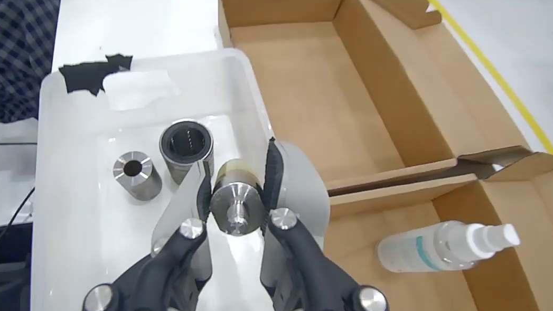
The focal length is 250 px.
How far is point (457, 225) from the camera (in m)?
0.191
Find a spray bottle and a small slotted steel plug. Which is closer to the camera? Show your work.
Spray bottle: pixel (441, 245), depth ≈ 19.5 cm
Small slotted steel plug: pixel (137, 173), depth ≈ 26.1 cm
Comparison: 19.5 < 26.1
Closer to the camera: spray bottle
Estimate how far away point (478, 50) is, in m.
1.546
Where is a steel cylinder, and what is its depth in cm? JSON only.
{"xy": [234, 204], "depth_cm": 10.8}
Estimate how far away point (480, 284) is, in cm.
25.8
